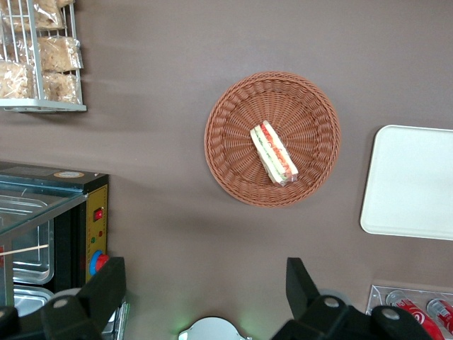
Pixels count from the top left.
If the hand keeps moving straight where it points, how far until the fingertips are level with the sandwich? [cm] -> 41 cm
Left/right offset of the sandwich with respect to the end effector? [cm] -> 11 cm to the right
